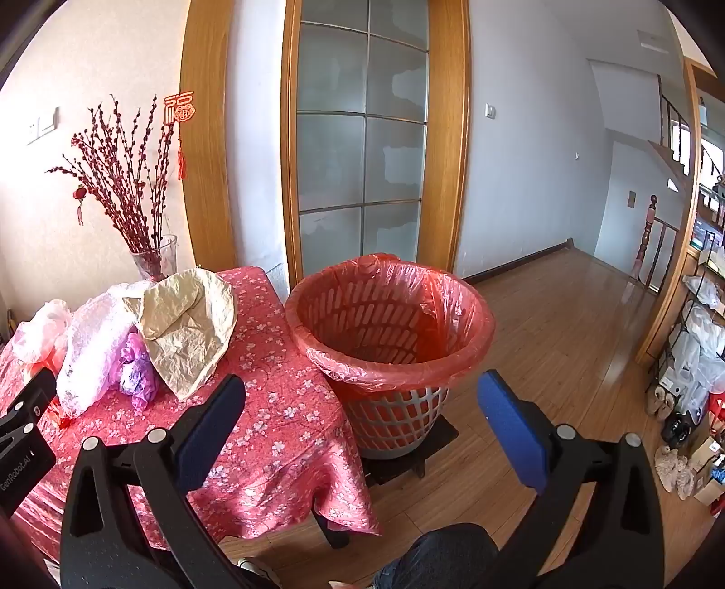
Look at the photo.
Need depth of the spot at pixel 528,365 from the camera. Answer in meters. It's about 1.20 m away.
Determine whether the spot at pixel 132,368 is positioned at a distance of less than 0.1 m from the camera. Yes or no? no
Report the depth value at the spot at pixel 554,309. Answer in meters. About 1.67 m.
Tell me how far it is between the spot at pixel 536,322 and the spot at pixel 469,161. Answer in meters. 1.08 m
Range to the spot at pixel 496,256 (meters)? It's about 1.97 m away.
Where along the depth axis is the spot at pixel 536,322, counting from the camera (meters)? About 1.54 m.
